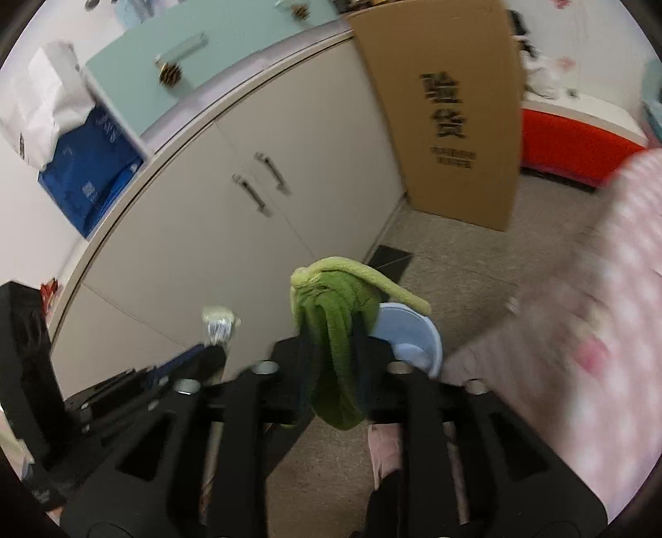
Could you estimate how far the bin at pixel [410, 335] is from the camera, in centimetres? 67.6
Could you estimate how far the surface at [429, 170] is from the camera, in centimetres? 84.6
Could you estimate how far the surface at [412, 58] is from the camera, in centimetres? 52.1
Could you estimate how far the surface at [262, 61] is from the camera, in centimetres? 51.1
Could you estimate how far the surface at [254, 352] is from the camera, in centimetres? 63.9
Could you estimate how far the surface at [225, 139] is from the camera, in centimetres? 42.7
